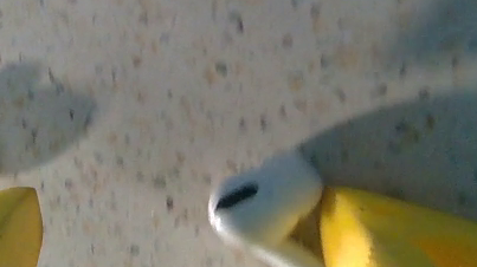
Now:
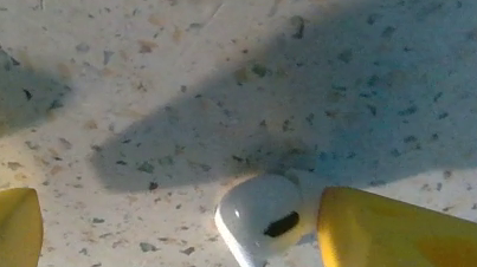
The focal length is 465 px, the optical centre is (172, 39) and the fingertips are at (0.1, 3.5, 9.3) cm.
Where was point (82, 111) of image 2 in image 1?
[105, 125]
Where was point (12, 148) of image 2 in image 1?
[66, 166]
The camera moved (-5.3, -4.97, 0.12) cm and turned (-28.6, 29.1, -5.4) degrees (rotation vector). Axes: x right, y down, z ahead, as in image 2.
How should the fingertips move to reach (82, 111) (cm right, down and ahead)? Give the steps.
Match in image 1: (105, 125)
Lens distortion: small
With the camera's turn undone = (105, 125) rotated by (28.6, -29.1, 5.4) degrees = (-196, -151)
Parallax in x = -196 - 82 = -278 px
Pixels from centre = -196 - 172 = -368 px
Depth = (focal length · move right - pixels from centre · move ahead) / parallax = (465 · (-5.3) - (-368) · 0.12) / (-278) = (-2464.5 - (-44.16)) / (-278) = -2420.34 / (-278) = 8.7 cm
Right of the camera = (x - centre x) · depth / focal length = (82 - 172) · 8.7 / 465 = -1.7 cm
Down from the camera = (y - centre y) · depth / focal length = (111 - 39) · 8.7 / 465 = 1.3 cm
From the fingertips = (right, down, depth) - fingertips = (-1.7, 1.3, 8.7) - (0.1, 3.5, 9.3) = (-1.8, -2.2, -0.6) cm
Between the fingers? no
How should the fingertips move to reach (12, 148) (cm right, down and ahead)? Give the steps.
Match in image 1: (66, 166)
Lens distortion: small
With the camera's turn undone = (66, 166) rotated by (28.6, -29.1, 5.4) degrees = (-253, -103)
Parallax in x = -253 - 12 = -265 px
Pixels from centre = -253 - 172 = -425 px
Depth = (focal length · move right - pixels from centre · move ahead) / parallax = (465 · (-5.3) - (-425) · 0.12) / (-265) = (-2464.5 - (-51)) / (-265) = -2413.5 / (-265) = 9.1 cm
Right of the camera = (x - centre x) · depth / focal length = (12 - 172) · 9.1 / 465 = -3.1 cm
Down from the camera = (y - centre y) · depth / focal length = (148 - 39) · 9.1 / 465 = 2.1 cm
From the fingertips = (right, down, depth) - fingertips = (-3.1, 2.1, 9.1) - (0.1, 3.5, 9.3) = (-3.2, -1.4, -0.2) cm
Between the fingers? maybe
